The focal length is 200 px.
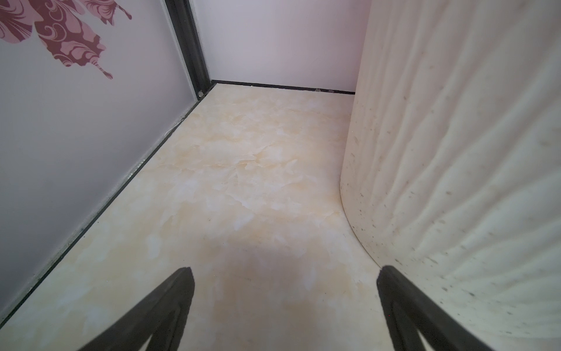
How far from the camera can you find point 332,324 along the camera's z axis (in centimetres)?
15.1

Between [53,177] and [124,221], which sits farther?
[53,177]

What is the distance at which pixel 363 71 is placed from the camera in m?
0.14

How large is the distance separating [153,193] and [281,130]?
192 mm

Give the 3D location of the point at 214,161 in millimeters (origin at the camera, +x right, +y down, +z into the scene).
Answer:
(-94, -8, 268)

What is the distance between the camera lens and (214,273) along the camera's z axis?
0.572 feet

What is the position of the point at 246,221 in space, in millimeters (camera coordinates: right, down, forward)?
(-40, 54, 208)

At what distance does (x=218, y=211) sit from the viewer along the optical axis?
216mm

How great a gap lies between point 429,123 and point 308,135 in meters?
0.21

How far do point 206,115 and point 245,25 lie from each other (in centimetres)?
18.8

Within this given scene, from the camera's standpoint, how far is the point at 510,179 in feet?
0.25

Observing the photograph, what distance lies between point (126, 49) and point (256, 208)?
0.30m

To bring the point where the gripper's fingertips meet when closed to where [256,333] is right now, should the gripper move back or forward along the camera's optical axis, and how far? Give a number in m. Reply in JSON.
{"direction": "forward", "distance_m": 0.053}

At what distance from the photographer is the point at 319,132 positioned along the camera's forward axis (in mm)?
311

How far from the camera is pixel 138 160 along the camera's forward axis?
33.6 centimetres

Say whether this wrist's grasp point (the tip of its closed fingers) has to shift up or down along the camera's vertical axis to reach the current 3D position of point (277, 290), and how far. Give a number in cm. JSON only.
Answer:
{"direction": "down", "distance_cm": 4.7}

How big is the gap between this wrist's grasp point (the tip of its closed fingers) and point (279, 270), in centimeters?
8.9

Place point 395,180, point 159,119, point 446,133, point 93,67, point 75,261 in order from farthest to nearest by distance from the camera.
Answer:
point 159,119, point 93,67, point 75,261, point 395,180, point 446,133

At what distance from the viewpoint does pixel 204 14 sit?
0.38 m

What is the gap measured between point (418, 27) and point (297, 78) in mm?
371

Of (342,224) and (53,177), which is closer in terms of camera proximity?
(342,224)

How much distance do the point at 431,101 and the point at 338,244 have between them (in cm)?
14.3

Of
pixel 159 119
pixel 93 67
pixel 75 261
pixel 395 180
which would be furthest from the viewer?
pixel 159 119

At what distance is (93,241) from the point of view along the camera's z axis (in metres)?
0.19

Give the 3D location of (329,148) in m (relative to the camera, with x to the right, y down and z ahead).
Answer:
(0.067, -0.026, 0.285)

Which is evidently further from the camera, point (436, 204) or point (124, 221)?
point (124, 221)

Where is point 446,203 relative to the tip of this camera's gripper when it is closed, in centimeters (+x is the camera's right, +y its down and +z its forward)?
(8.6, -3.3, 0.8)
